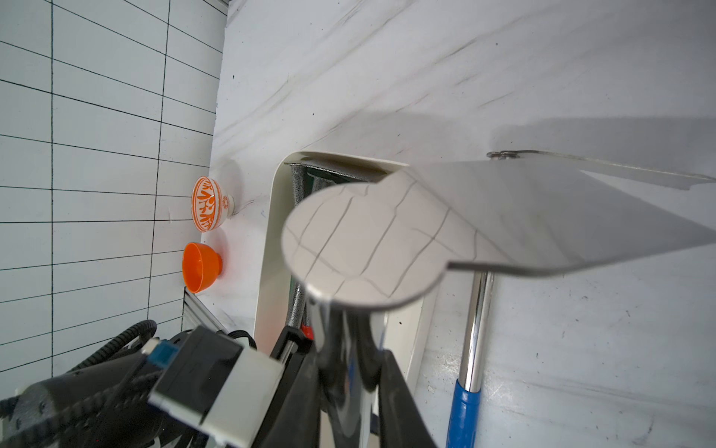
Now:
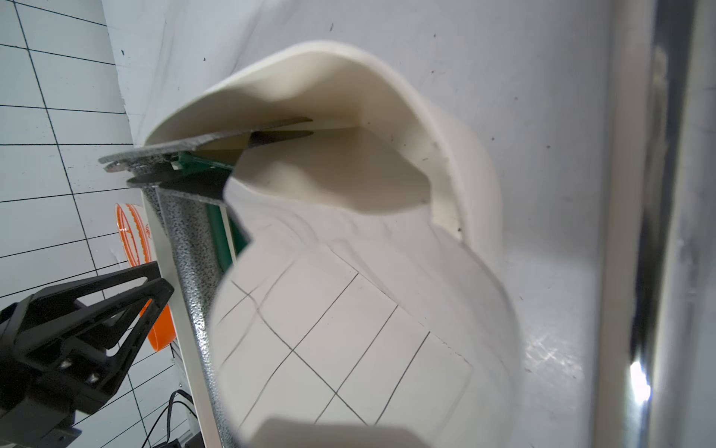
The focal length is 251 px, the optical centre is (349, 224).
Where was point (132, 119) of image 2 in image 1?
[221, 119]
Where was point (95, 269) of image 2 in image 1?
[154, 219]
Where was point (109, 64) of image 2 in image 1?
[214, 78]
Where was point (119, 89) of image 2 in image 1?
[213, 95]
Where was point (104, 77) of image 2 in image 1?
[207, 85]
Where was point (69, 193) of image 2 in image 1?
[156, 158]
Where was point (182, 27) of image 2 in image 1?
[301, 90]
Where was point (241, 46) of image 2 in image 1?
[344, 120]
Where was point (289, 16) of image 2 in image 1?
[378, 121]
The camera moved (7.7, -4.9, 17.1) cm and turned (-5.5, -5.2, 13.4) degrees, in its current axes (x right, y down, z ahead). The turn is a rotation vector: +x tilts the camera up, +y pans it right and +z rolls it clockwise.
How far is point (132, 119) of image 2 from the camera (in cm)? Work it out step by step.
Match in image 1: (221, 119)
Lens distortion: small, but non-square pixels can throw off triangulation
Depth ~ 45.2 cm
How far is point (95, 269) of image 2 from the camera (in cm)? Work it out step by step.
Match in image 1: (154, 219)
Lens distortion: small
Corrected for the turn = (154, 219) rotated by (5.5, 5.2, -13.4) degrees = (189, 236)
Shift in x = 189 - 95 = 94 px
Pixels from centre = 189 - 349 = -160 px
Depth = (focal length * move right - pixels from centre * move ahead) / shift = (251 * 7.7 - (-160) * 17.1) / 94 = (1932.7 - (-2736)) / 94 = 4668.7 / 94 = 49.7 cm
